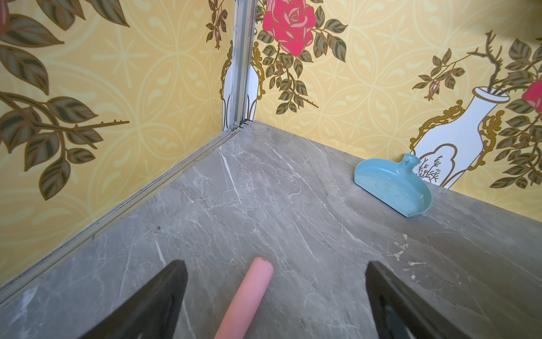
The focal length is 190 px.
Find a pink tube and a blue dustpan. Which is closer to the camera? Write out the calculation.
Pink tube: pixel (247, 299), depth ≈ 17.0 cm
Blue dustpan: pixel (388, 179), depth ≈ 41.4 cm
Compare the depths: 17.0 < 41.4
Closer: pink tube
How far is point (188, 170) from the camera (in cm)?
32.4
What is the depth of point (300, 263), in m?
0.229
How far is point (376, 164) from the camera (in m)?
0.433
